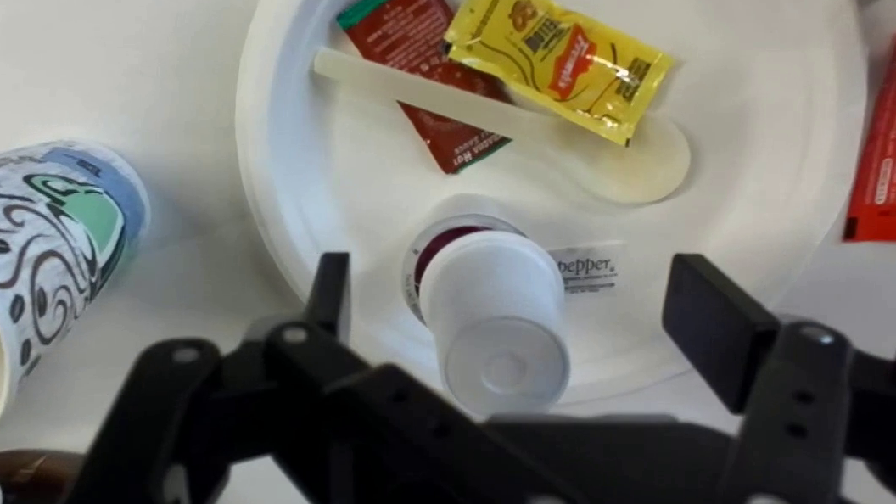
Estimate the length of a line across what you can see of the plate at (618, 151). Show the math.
Actual size: about 22.3 cm
Opposite edges: (239, 151), (856, 151)
Size in pixels = 856 - 239 = 617 px
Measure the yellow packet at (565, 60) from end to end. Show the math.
Actual size: about 7.8 cm
Opposite edges: (462, 5), (648, 104)
Size in pixels = sqrt((648 - 462)^2 + (104 - 5)^2) = 211 px
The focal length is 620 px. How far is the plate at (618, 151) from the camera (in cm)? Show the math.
Depth = focal length * actual size / size in pixels = 620 * 22.3 / 617 = 22.4 cm
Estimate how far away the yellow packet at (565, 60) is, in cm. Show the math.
Depth = focal length * actual size / size in pixels = 620 * 7.8 / 211 = 22.9 cm
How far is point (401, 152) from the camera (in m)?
0.25
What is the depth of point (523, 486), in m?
0.07
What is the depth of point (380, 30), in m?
0.23
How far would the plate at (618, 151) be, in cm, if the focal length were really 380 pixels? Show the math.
Depth = focal length * actual size / size in pixels = 380 * 22.3 / 617 = 13.7 cm
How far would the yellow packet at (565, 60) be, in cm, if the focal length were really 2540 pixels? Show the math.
Depth = focal length * actual size / size in pixels = 2540 * 7.8 / 211 = 93.9 cm
